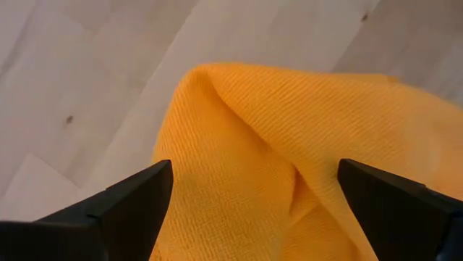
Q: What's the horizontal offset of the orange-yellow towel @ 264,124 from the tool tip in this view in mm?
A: right: 6 mm
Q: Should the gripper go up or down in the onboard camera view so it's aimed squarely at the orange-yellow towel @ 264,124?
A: up
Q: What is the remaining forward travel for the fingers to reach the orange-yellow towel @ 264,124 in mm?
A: 18 mm
